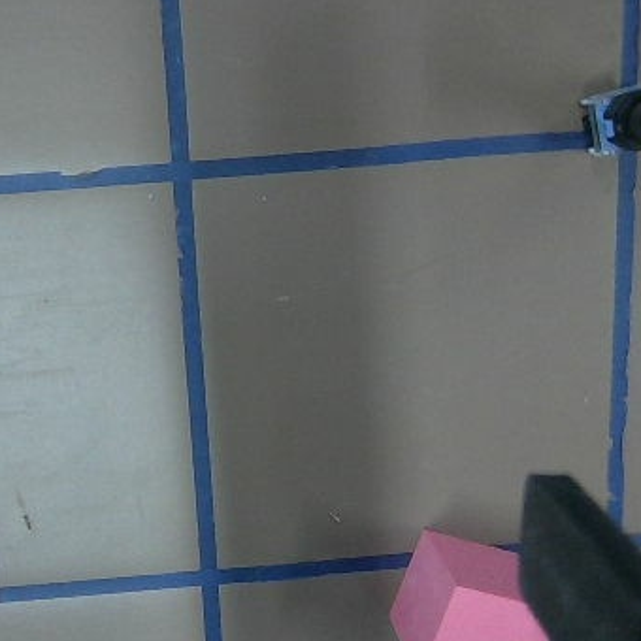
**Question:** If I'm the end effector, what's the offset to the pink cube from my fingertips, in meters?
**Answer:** That's 0.129 meters to the right, 0.211 meters down and 0.269 meters forward.

